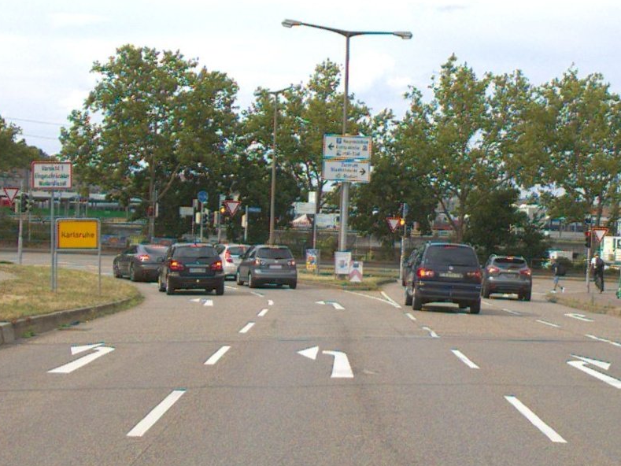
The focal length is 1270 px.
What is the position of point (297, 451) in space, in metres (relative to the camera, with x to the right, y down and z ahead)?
(-0.09, 1.49, 9.10)

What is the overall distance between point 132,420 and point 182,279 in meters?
28.8

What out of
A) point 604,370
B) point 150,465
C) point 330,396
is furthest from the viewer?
point 604,370

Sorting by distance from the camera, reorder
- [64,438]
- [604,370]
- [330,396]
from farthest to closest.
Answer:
[604,370] > [330,396] > [64,438]

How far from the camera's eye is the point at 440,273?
3158cm

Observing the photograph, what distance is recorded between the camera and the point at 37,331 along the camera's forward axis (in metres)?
20.0

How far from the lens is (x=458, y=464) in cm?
863

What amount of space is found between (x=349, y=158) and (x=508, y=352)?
3308 centimetres

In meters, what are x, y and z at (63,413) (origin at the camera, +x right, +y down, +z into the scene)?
(-2.09, 1.46, 10.87)

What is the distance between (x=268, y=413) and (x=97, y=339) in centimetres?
865

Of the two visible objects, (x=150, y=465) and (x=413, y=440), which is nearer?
(x=150, y=465)

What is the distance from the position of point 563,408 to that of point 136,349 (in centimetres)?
756

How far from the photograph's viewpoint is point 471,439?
9.85 meters

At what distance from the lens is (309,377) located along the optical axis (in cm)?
1424

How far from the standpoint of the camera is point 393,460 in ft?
28.7

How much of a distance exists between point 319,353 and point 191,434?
7.71 m

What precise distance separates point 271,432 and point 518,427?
2.05 meters

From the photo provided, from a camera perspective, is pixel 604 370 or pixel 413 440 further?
pixel 604 370

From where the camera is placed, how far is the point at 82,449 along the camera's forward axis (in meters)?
9.04

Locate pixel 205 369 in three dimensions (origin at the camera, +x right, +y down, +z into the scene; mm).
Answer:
(-1235, 1526, 14957)

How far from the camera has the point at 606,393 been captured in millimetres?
13534

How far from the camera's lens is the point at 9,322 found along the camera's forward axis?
19.0m

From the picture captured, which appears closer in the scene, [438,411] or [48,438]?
[48,438]
